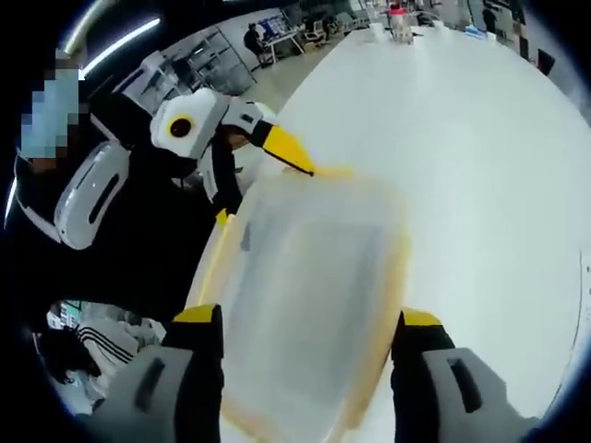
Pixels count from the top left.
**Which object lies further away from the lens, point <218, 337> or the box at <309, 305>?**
the box at <309, 305>

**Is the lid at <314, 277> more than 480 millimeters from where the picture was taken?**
nope

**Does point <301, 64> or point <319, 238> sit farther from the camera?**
point <301, 64>

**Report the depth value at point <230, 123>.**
172 millimeters

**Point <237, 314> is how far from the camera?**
205 millimeters

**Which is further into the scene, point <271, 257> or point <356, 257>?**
point <271, 257>

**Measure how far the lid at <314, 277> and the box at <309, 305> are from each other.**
29 millimeters

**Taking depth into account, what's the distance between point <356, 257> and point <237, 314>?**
152 millimeters

